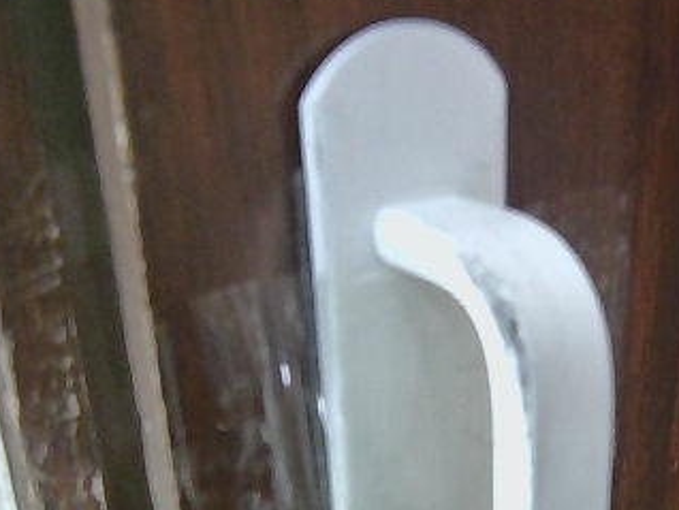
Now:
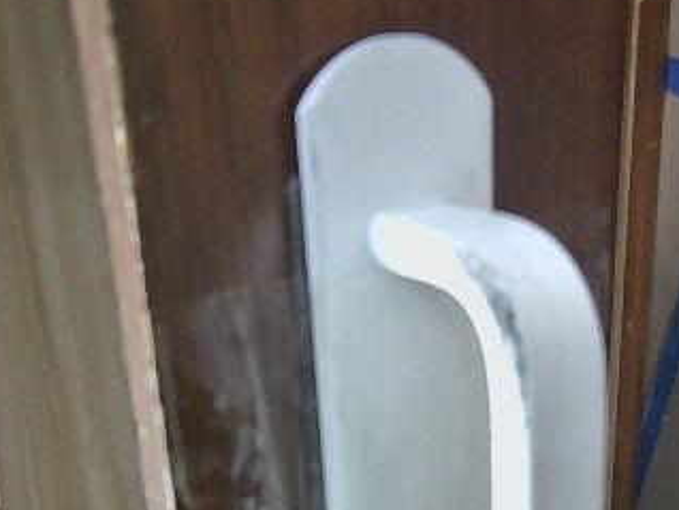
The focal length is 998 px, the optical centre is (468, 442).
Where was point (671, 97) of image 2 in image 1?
out of view
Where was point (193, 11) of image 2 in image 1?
moved
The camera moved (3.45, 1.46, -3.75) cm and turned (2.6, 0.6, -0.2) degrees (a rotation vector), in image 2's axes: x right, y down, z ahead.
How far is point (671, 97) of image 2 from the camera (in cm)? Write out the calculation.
Same point in image 1: out of view, so can't triangulate
Estimated depth: about 28.8 cm
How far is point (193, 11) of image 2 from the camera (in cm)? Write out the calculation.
Same point in image 1: it moved, so can't triangulate
Estimated depth: about 10.8 cm
